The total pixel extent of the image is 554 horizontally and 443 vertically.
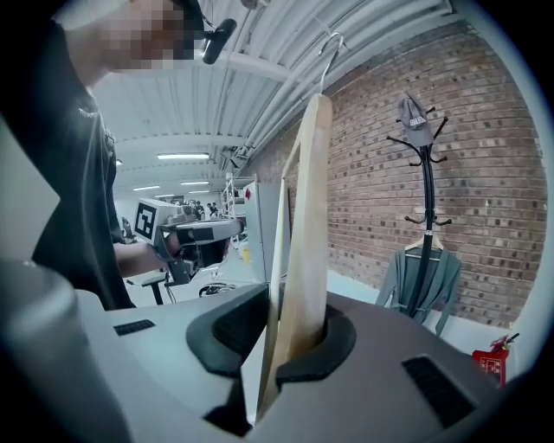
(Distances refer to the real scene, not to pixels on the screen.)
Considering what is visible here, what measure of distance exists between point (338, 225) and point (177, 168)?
487.0cm

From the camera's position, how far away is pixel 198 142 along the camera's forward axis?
237.6cm

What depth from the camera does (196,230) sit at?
0.18m

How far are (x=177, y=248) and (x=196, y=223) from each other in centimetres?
5.6

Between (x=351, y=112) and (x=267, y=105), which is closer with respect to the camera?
(x=351, y=112)

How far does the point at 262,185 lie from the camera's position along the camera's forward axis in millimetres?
1791

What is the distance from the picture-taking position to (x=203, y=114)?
1.78 m

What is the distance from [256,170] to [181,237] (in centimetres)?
332.6

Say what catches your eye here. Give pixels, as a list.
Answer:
- grey garment (439,275)
- metal hook (332,60)
- black coat rack (429,200)

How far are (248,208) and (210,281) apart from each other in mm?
1397

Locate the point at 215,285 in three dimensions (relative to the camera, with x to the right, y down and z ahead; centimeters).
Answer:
(-68.8, 74.3, 131.0)

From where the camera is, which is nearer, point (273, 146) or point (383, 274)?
point (383, 274)

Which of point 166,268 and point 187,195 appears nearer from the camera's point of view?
point 166,268

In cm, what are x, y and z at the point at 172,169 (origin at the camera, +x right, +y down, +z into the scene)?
(-342.6, -167.0, 351.7)

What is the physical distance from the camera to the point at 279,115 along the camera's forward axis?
5.244 feet

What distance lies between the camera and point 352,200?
45.54 inches

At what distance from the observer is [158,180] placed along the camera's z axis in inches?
138.07

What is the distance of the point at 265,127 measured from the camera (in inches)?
76.36
